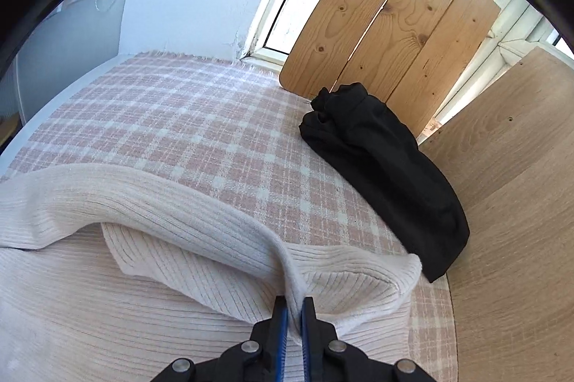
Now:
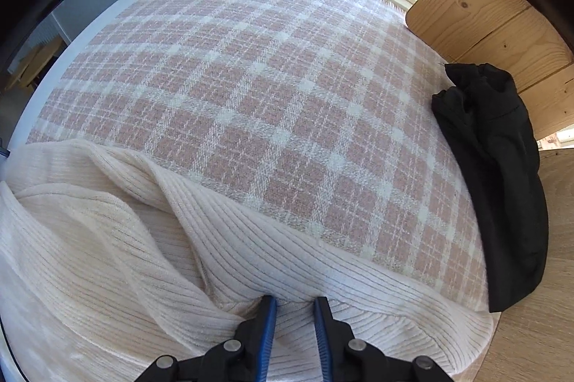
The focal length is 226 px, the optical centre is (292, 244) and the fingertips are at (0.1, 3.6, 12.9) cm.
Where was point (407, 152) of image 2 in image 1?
[279, 167]
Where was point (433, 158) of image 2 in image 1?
[307, 168]
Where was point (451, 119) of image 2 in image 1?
[316, 135]
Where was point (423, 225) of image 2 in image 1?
[308, 214]
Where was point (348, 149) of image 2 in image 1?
[228, 172]
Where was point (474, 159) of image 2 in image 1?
[347, 157]
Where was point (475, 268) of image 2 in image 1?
[388, 245]
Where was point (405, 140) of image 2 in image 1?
[277, 160]
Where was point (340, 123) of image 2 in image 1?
[221, 158]
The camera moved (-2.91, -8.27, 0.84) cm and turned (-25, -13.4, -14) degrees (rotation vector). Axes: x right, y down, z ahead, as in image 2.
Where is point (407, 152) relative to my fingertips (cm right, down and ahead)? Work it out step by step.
In image 1: (279, 167)
Lens distortion: too large to triangulate
Depth ≈ 15.3 cm
Right of the camera ≈ 9.1 cm
Down from the camera ≈ -7.3 cm
Offset = (right, down, depth) - fingertips = (9.1, -7.3, 15.3) - (0.1, 3.6, 12.9) = (9.0, -10.9, 2.4) cm
Would closing now pinch that exact spot? no
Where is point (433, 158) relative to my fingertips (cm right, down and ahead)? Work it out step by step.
In image 1: (307, 168)
Lens distortion: too large to triangulate
Depth ≈ 15.9 cm
Right of the camera ≈ 12.3 cm
Down from the camera ≈ -7.5 cm
Offset = (right, down, depth) - fingertips = (12.3, -7.5, 15.9) - (0.1, 3.6, 12.9) = (12.2, -11.1, 3.0) cm
Would closing now pinch that exact spot? no
